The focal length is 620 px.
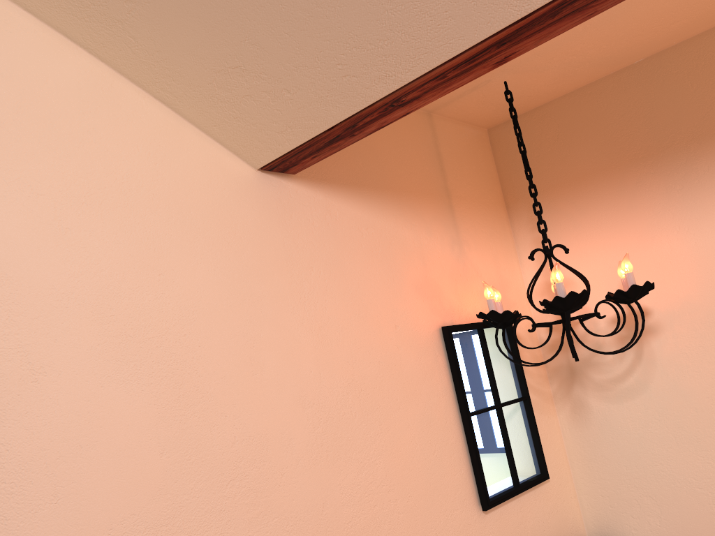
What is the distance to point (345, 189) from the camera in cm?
202

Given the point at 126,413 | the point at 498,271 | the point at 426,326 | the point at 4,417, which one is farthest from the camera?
the point at 498,271

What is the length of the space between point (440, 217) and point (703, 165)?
0.93 metres

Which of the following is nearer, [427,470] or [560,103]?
[427,470]

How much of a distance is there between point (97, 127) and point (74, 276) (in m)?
0.38

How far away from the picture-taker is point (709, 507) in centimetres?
222

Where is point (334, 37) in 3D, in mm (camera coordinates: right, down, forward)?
(-50, -547, 1324)

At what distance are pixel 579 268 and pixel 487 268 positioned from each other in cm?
37

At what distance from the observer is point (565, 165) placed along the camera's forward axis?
8.33ft

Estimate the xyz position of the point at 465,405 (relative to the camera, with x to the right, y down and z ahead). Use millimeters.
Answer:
(374, 390, 2146)

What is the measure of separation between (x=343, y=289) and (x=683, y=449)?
1418 millimetres

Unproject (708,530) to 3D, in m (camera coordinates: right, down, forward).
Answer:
(1.27, 0.86, 2.23)

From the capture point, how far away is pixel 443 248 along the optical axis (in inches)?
91.3

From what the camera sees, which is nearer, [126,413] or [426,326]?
[126,413]

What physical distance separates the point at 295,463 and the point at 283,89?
95 cm

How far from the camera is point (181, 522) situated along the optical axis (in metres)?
1.38

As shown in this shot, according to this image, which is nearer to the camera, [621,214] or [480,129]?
[621,214]

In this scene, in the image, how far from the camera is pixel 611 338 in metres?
2.43

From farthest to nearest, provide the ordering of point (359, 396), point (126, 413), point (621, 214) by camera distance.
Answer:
point (621, 214) > point (359, 396) > point (126, 413)

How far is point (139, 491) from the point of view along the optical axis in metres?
1.33

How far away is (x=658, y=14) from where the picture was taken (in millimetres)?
2018

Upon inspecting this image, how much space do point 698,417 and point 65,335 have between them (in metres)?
2.09

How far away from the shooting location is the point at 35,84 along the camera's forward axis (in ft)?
4.56
